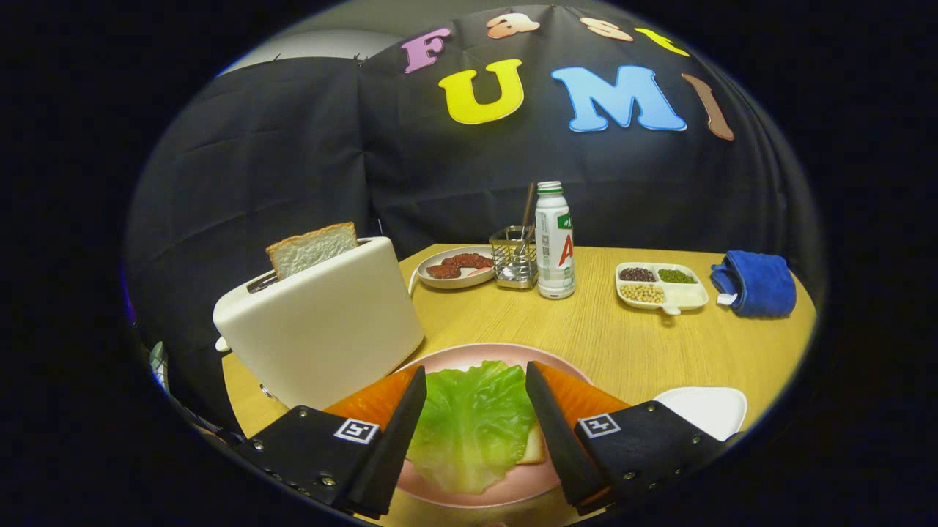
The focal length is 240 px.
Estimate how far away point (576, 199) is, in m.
0.61
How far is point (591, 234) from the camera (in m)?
0.63
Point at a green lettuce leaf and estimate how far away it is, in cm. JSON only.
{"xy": [473, 421], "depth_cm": 14.8}
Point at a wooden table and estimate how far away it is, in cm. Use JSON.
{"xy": [630, 344], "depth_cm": 23.3}
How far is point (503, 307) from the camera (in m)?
0.38
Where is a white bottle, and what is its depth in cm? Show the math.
Pixel: (554, 241)
Edges: (534, 241), (573, 239)
Apparent size = √((573 − 534)² + (241 − 239)²) = 39 px
Physical size ≈ 5.7 cm
Distance = focal length × physical size ÷ apparent size = 240 × 5.7 ÷ 39 = 35.1 cm
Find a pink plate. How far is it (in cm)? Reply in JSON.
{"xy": [477, 353], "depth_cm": 24.4}
